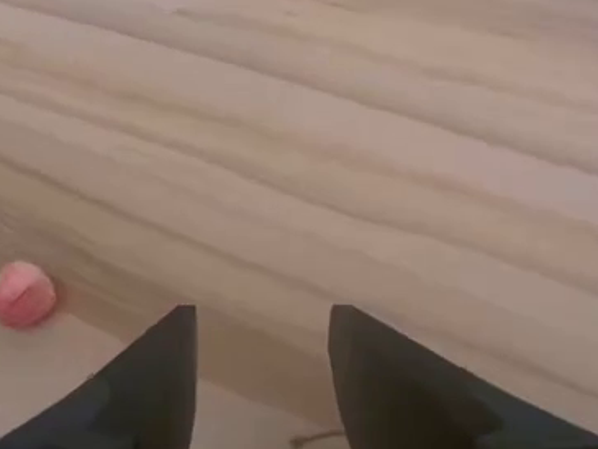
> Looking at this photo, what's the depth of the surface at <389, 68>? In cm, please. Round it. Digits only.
26
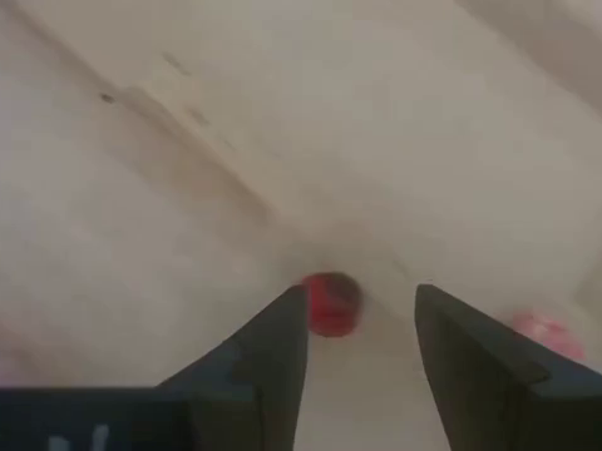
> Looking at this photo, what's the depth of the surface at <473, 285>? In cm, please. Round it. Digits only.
15
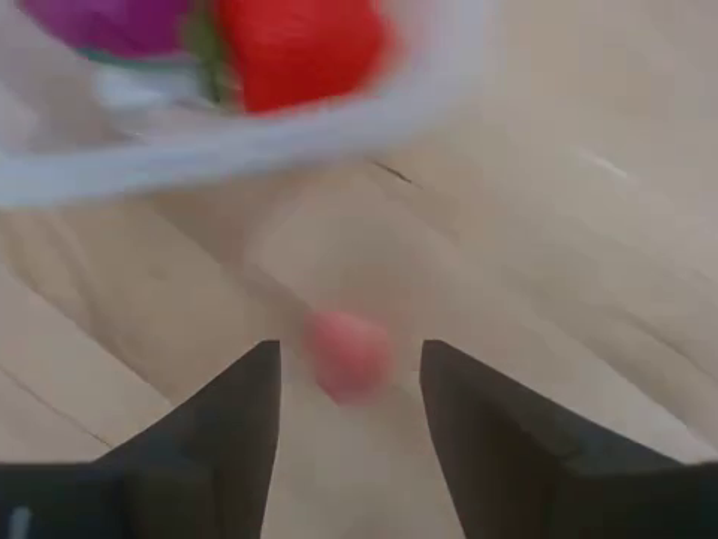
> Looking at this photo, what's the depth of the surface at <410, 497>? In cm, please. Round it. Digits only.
15
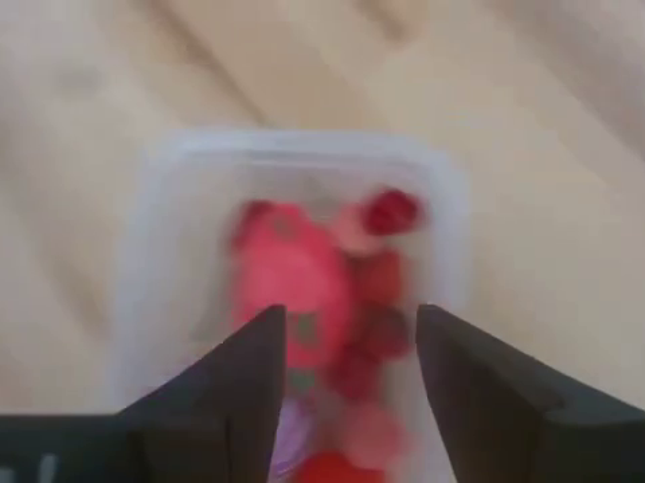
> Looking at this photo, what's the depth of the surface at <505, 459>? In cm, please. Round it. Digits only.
7
